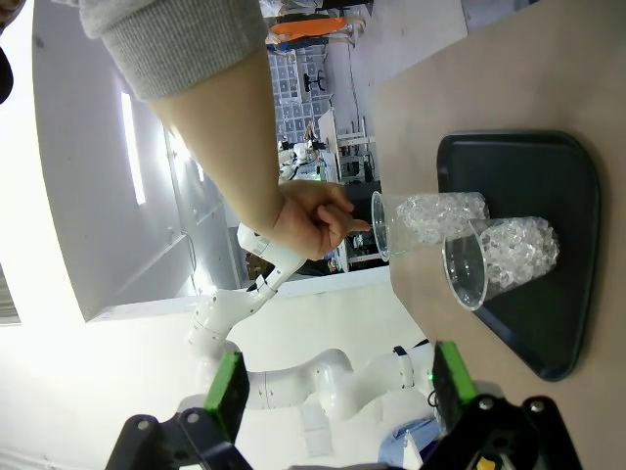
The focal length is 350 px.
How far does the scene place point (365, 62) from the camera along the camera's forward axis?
3.681 m

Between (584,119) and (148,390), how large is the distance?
8.182ft

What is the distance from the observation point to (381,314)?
197.9cm

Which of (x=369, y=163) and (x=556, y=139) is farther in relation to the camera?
(x=369, y=163)

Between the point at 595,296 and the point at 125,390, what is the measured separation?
2543 mm

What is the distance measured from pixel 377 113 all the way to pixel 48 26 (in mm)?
2317

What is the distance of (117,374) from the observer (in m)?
1.998

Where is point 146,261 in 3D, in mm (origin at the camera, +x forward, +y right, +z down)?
(2973, -1532, 141)

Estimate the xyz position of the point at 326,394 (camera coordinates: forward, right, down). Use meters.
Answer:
(0.837, 0.034, 0.375)

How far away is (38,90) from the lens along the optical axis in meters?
1.535

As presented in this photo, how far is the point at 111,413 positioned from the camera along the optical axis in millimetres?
2079

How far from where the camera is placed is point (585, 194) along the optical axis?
244 millimetres

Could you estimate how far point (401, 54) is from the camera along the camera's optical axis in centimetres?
256.3

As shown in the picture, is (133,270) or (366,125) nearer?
(133,270)

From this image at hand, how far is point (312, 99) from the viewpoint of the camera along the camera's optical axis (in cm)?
663.7

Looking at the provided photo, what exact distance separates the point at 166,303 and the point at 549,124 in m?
2.238

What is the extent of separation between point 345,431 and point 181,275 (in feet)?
8.312

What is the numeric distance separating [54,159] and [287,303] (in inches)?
68.86

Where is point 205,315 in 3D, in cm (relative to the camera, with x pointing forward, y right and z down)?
(79.0, -25.2, 16.3)

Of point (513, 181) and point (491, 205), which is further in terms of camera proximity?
point (491, 205)

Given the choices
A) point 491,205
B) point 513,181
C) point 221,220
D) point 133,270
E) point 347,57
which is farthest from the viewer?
point 221,220

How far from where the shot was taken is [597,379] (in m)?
0.241

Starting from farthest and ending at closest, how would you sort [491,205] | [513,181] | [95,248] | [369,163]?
[369,163] → [95,248] → [491,205] → [513,181]
